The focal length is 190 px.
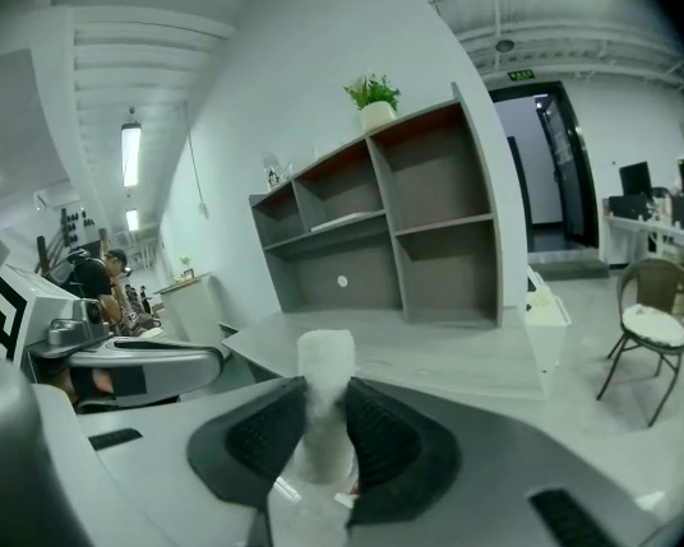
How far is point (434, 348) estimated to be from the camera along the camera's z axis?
409 mm

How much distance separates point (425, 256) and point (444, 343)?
0.916 feet

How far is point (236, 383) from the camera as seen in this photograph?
1.044 m

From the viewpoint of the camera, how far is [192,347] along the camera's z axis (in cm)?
11.1

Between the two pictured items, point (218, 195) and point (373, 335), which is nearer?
point (373, 335)

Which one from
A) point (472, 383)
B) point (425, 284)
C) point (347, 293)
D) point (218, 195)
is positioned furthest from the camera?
point (218, 195)

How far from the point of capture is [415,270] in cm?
62.2

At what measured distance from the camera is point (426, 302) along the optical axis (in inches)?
24.49

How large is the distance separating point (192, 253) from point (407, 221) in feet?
8.088

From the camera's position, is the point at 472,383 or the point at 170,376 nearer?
the point at 170,376

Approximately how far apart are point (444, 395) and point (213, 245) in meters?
1.858

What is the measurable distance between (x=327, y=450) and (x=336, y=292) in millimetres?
756

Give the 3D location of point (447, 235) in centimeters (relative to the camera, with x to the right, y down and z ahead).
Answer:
(31.1, -11.5, 53.7)

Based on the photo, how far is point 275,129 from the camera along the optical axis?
2.513 feet

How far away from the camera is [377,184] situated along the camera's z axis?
609 millimetres

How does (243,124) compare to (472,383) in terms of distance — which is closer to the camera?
(472,383)

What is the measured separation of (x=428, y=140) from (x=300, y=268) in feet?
2.391

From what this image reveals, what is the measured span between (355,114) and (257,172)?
612 mm

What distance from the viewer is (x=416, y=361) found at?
383 mm

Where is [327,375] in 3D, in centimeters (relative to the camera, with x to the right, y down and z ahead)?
(-0.8, 5.8, 10.1)

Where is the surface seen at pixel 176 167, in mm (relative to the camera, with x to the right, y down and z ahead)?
(-1896, -1294, 1660)

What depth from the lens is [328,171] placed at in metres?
0.648

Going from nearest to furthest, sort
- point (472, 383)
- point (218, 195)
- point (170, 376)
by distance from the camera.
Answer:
point (170, 376) < point (472, 383) < point (218, 195)
